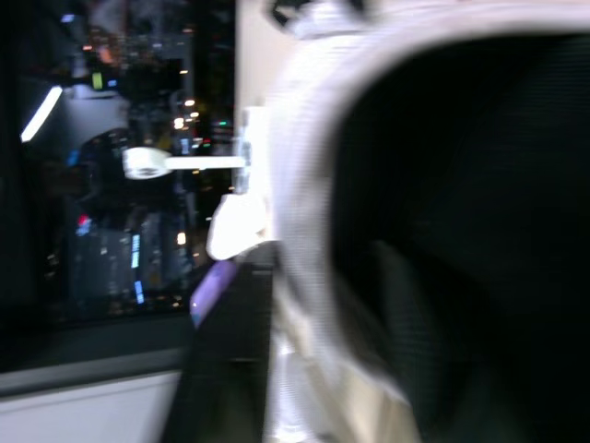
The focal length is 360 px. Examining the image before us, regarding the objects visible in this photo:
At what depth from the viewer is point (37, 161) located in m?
0.867

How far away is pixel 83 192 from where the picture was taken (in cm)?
90.1

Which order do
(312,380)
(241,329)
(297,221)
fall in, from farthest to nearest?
(312,380)
(297,221)
(241,329)

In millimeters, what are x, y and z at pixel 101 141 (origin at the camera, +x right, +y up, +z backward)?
(-478, 199, -882)

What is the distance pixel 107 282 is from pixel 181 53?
24.27 inches

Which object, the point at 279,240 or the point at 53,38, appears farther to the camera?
the point at 53,38

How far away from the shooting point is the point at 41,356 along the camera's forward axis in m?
0.844

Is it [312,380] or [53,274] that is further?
[53,274]

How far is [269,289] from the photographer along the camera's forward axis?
0.246 ft

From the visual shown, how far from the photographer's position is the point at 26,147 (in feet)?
2.810

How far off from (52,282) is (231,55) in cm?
74.3

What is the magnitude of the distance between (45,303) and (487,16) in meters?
1.154

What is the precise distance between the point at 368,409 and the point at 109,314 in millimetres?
1020

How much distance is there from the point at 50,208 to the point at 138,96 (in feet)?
1.181

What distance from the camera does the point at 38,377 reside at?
79.9cm

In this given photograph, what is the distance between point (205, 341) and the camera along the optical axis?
2.44 inches

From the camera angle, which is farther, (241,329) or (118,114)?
(118,114)

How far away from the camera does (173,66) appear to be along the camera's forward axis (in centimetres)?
84.7

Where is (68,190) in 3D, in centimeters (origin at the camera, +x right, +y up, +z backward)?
(-56.7, 8.0, -89.3)

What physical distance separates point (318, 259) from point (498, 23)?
6.0cm

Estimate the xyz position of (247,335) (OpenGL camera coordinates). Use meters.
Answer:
(-0.009, -0.020, -0.064)

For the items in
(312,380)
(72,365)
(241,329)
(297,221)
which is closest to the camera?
(241,329)

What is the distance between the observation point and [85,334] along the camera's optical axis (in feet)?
2.901
